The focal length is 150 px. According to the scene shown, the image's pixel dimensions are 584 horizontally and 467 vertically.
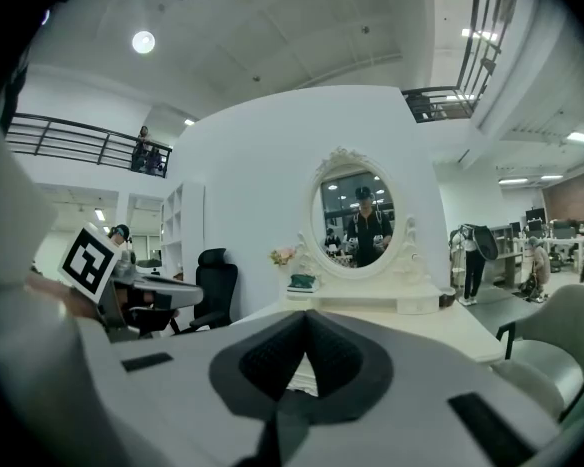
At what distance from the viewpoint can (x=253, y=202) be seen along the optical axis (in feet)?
3.79

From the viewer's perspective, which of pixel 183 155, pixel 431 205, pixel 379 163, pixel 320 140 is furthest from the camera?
pixel 183 155

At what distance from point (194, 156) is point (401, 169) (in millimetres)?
2639

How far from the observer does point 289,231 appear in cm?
95.8

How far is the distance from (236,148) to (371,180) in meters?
1.31

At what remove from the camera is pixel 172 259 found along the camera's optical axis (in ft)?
5.64

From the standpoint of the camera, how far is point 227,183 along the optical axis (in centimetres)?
138.7

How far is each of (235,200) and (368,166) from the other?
1.08 meters

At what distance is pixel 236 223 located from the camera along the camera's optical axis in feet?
4.11

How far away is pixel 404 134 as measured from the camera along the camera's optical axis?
615mm

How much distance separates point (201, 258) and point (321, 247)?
3.674 ft

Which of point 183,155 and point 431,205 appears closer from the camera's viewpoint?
point 431,205

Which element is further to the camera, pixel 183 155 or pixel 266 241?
pixel 183 155

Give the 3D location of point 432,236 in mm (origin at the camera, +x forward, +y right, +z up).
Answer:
(543, 656, -12)

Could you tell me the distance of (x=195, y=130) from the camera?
7.273 feet

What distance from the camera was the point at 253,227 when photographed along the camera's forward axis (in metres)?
1.14

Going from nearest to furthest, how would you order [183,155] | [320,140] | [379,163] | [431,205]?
[431,205]
[379,163]
[320,140]
[183,155]

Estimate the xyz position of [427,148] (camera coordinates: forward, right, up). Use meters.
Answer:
(0.556, 0.701, 0.454)

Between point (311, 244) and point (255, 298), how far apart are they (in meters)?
0.64

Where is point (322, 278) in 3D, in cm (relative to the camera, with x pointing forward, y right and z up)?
(81.3, 16.9, -25.3)

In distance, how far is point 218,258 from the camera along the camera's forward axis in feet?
4.03

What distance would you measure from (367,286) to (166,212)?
2455 millimetres

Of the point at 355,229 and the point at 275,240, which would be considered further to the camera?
the point at 275,240
